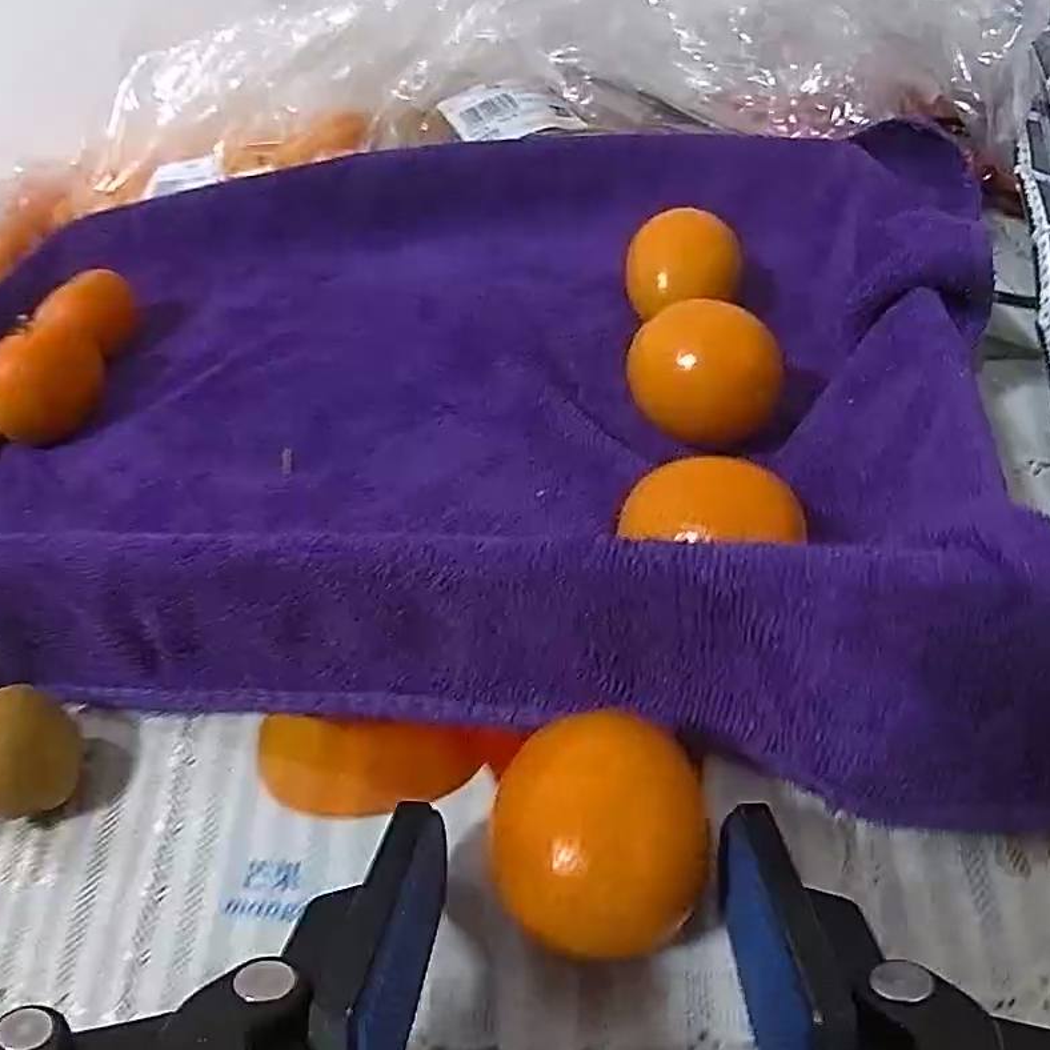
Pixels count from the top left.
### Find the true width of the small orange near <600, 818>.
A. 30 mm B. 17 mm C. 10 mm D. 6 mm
A

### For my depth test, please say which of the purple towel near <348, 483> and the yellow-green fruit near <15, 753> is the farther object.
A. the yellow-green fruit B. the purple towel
B

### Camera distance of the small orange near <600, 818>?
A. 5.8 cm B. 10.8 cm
B

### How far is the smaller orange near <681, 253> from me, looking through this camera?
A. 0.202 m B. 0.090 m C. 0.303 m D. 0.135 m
A

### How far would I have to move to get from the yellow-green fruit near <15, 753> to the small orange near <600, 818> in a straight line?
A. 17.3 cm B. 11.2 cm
B

